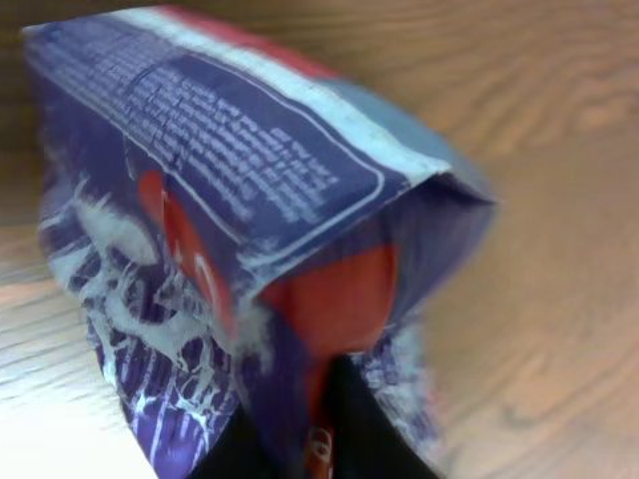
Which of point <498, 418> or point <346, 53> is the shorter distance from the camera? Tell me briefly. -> Point <346, 53>, it seems.
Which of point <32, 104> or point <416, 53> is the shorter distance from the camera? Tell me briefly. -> Point <32, 104>, it seems.
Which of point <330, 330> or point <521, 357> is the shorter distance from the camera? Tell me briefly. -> Point <330, 330>, it seems.
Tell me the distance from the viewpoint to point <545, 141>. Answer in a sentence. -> It's 13.3 inches away.
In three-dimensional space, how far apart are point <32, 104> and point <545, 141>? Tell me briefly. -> 13.2 inches or so.
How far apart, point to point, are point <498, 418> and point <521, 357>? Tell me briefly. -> Approximately 1.9 inches.
